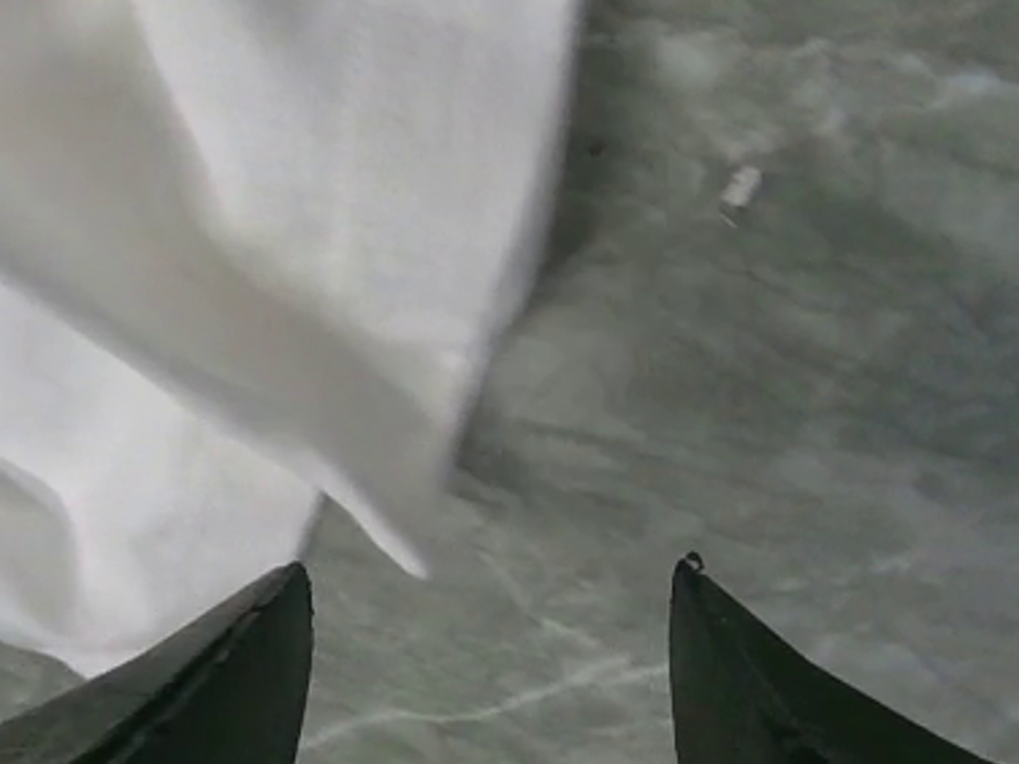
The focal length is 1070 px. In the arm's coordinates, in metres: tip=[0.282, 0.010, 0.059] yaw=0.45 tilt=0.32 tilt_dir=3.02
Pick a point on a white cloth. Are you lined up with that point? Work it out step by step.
White cloth: pixel (96, 161)
Spot straight below the gripper: (569, 394)
Gap right in the picture ≈ -0.078 m
Gap up in the picture ≈ 0.037 m
Picture right, in the arm's axes = (cos(yaw), sin(yaw)) = (cos(0.45), sin(0.45)) = (0.900, 0.435)
Picture up, in the arm's axes = (-sin(yaw), cos(yaw)) = (-0.435, 0.900)
Move = gap right × picture right + gap up × picture up = -0.078 × (0.900, 0.435) + 0.037 × (-0.435, 0.900) = (-0.086, -0.001) m
Target = tip + move = (0.282, 0.010) + (-0.086, -0.001) = (0.196, 0.009) m
Distance to move = √((-0.086)² + (-0.001)²) = 0.086 m
Lined up (within 0.02 m)? 0.086 ≥ 0.02, so no
